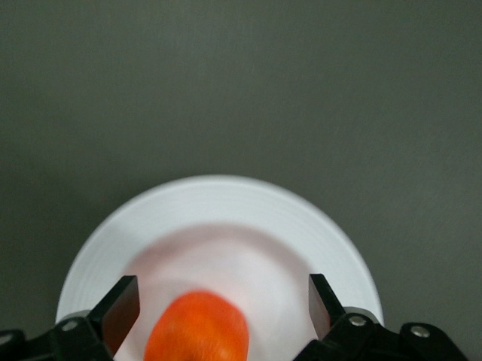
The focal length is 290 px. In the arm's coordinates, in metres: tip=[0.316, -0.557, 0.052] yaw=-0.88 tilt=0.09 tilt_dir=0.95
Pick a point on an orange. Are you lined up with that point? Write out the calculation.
Orange: at (197, 328)
Spot straight below the gripper: (231, 267)
Offset right in the picture ≈ -0.017 m
Offset up in the picture ≈ -0.022 m
Picture right, in the arm's axes = (cos(yaw), sin(yaw)) = (cos(-0.88), sin(-0.88)) = (0.637, -0.771)
Picture up, in the arm's axes = (-sin(yaw), cos(yaw)) = (0.771, 0.637)
Move = offset right × picture right + offset up × picture up = -0.017 × (0.637, -0.771) + (-0.022) × (0.771, 0.637) = (-0.028, -0.001) m
Target = tip + move = (0.316, -0.557) + (-0.028, -0.001) = (0.288, -0.558) m
Distance to move = √((-0.028)² + (-0.001)²) = 0.028 m
Lined up (within 0.02 m)? 0.028 ≥ 0.02, so no
